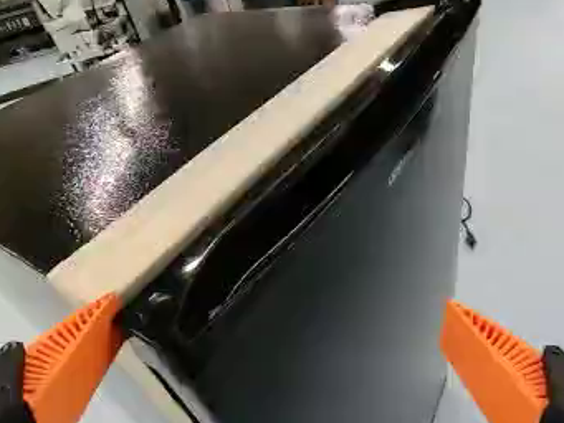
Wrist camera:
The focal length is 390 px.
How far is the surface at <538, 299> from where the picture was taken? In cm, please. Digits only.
99.3
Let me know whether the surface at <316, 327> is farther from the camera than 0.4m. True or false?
False
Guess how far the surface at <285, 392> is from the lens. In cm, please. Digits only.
25.4
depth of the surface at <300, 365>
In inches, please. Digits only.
10.3
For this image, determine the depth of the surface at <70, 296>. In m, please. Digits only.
0.187
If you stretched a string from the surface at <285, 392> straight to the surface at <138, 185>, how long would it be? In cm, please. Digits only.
16.2
